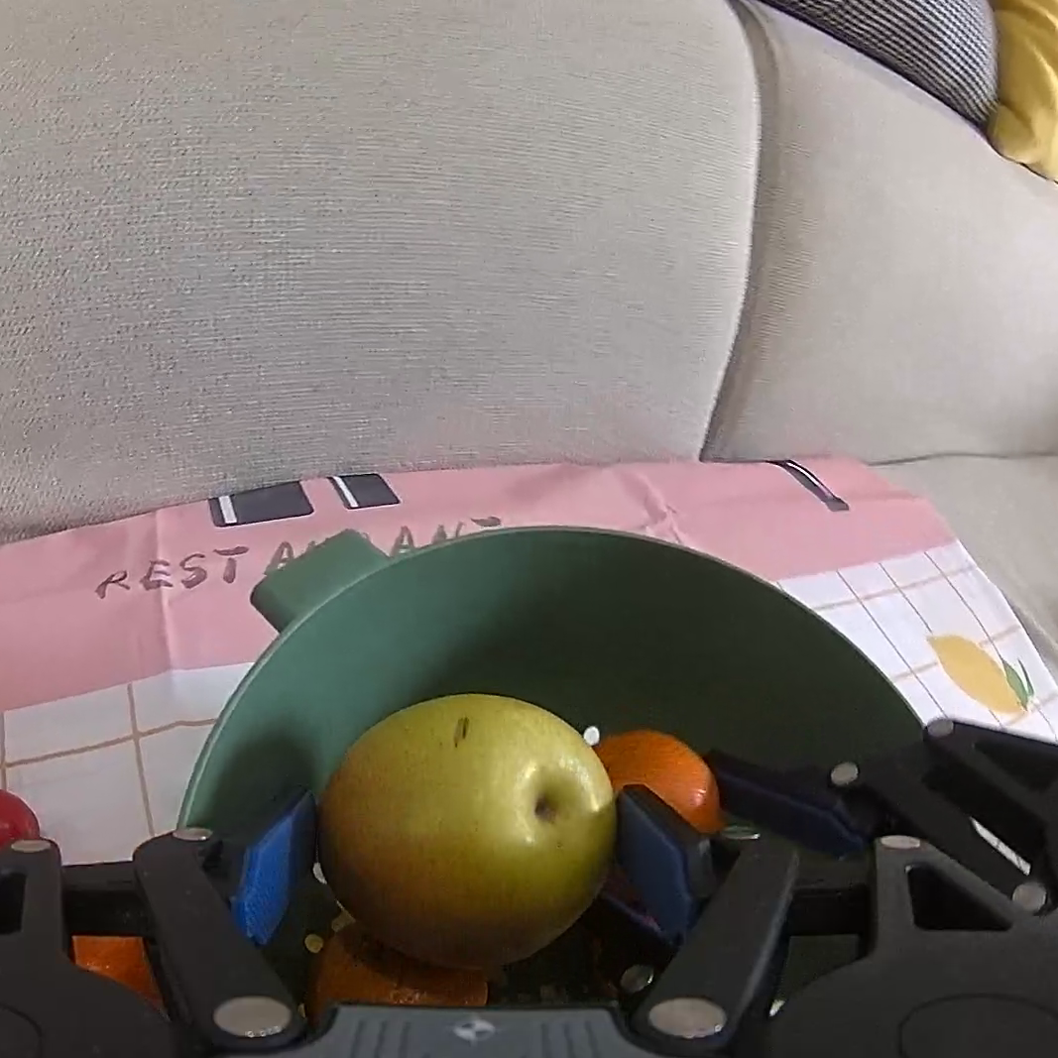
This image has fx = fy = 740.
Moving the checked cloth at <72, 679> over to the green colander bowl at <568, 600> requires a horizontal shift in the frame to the right.
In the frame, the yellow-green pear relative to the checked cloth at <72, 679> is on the right.
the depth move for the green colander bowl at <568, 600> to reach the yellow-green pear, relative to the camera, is closer
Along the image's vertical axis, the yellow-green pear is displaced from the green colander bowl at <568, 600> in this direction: down.
